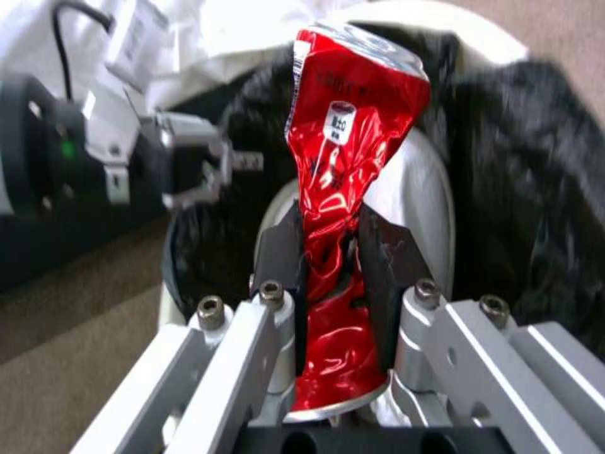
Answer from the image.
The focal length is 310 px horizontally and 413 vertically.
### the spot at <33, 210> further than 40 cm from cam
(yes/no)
no

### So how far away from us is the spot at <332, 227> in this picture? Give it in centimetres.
around 12 cm

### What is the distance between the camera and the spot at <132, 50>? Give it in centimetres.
around 22 cm

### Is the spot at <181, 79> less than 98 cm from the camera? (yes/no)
yes

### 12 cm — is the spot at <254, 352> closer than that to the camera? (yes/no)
yes

